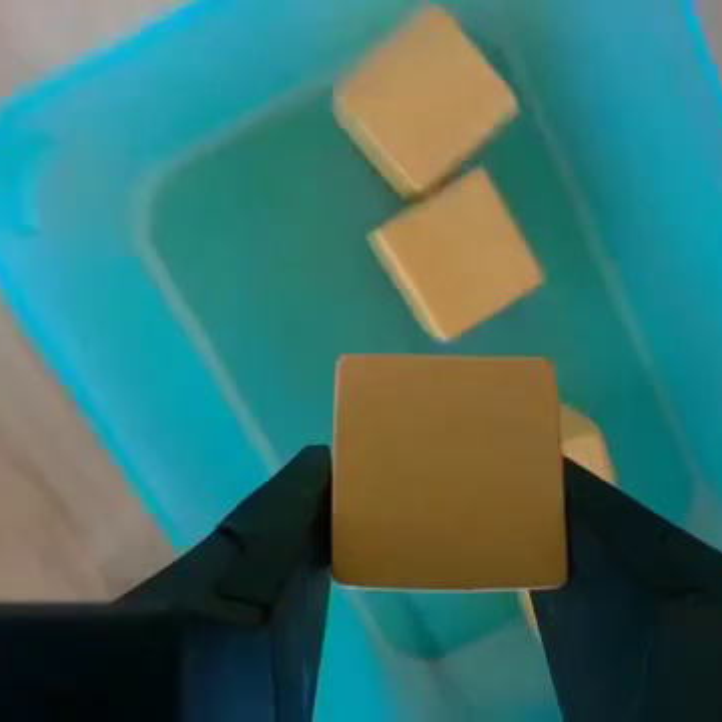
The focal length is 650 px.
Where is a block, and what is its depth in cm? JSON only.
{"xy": [448, 522], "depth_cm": 8.2}
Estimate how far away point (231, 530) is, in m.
0.074
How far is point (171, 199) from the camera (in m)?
0.174
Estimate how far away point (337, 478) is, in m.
0.084
